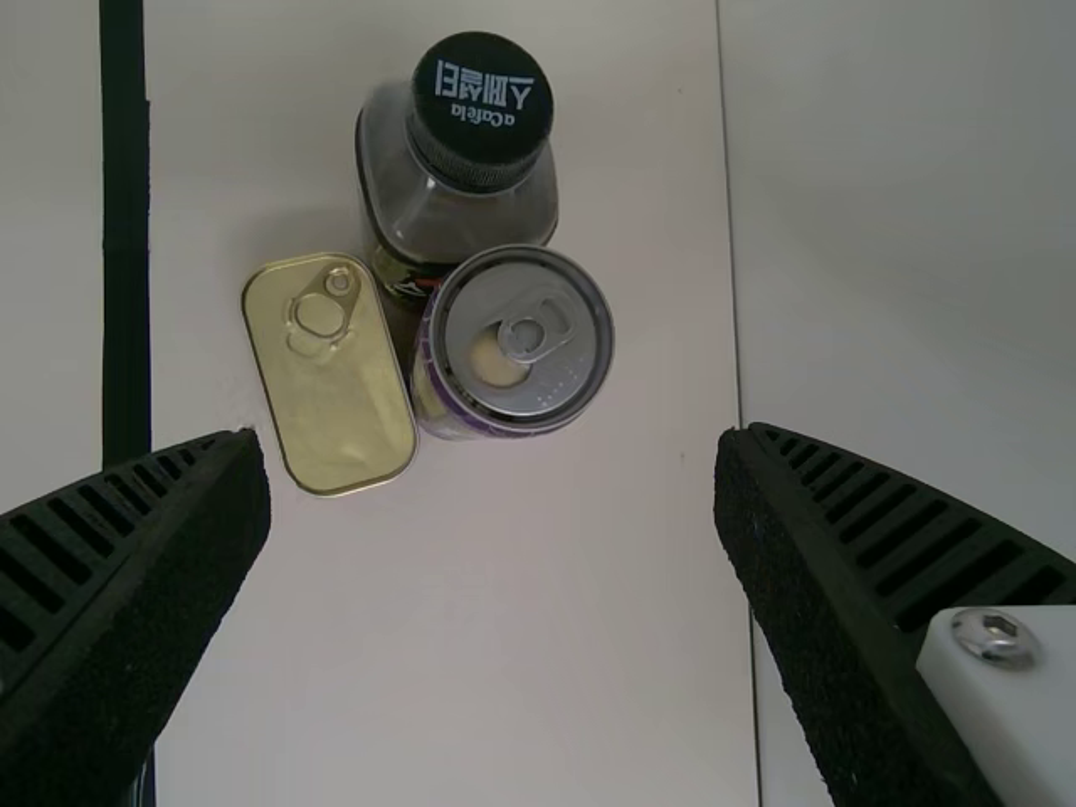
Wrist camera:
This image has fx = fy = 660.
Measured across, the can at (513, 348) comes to 57 mm.
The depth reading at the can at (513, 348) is 191 mm.
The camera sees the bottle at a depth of 187 mm.
